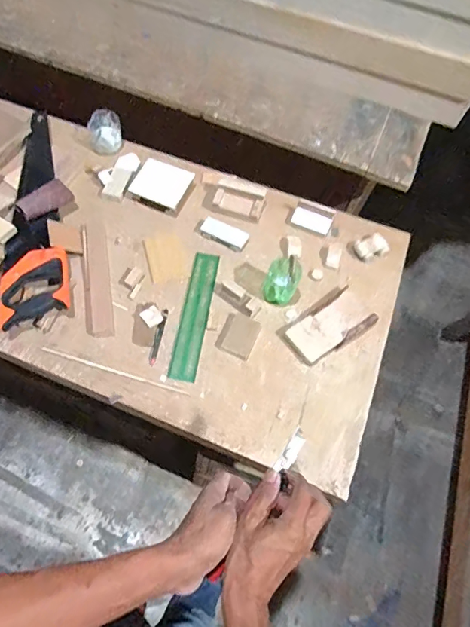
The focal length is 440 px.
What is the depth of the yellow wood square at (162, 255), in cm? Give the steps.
Opposite edges: (161, 233), (172, 281)
True span: about 9.3 cm
Span in the image = sqrt((172 - 161)^2 + (281 - 233)^2) = 49 px
Distance from the camera = focal length * true span / span in the image = 440 * 9.3 / 49 = 83.5 cm
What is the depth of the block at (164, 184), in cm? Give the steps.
Opposite edges: (135, 175), (185, 194)
True span: about 10.7 cm
Span in the image = sqrt((185 - 135)^2 + (194 - 175)^2) = 53 px
Distance from the camera = focal length * true span / span in the image = 440 * 10.7 / 53 = 88.8 cm
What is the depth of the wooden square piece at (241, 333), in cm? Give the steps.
Opposite edges: (248, 316), (230, 354)
True span: about 7.2 cm
Span in the image = sqrt((248 - 230)^2 + (354 - 316)^2) = 42 px
Distance from the camera = focal length * true span / span in the image = 440 * 7.2 / 42 = 75.4 cm
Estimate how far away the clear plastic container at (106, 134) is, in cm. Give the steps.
Opposite edges: (104, 108), (104, 155)
True span: about 10.2 cm
Span in the image = 155 - 108 = 47 px
Distance from the camera = focal length * true span / span in the image = 440 * 10.2 / 47 = 95.5 cm
